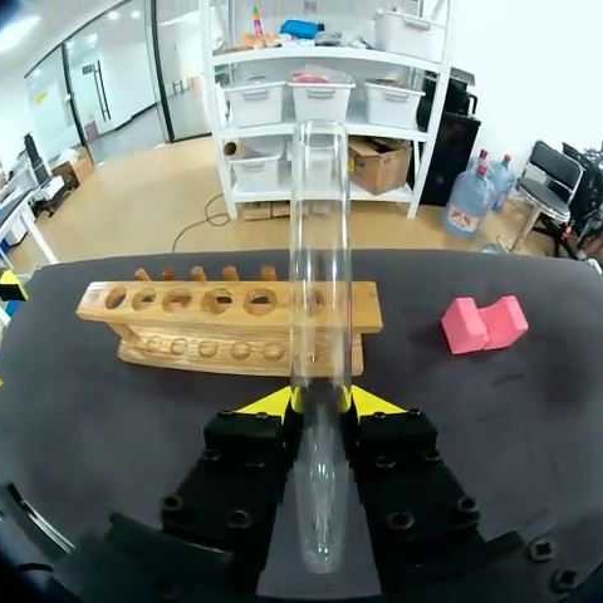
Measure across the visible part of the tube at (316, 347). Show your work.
True size ≈ 2.2 cm
Endpoints: (290, 347), (351, 347)
Size in the image = 351 - 290 = 61 px
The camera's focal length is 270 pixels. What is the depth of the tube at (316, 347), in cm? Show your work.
Depth = focal length · true size / size in the image = 270 · 2.2 / 61 = 9.7 cm
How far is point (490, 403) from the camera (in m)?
0.204
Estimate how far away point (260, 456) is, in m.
0.066
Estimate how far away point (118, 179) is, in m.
2.032
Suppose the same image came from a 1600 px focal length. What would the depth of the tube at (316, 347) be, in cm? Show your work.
Depth = focal length · true size / size in the image = 1600 · 2.2 / 61 = 57.7 cm
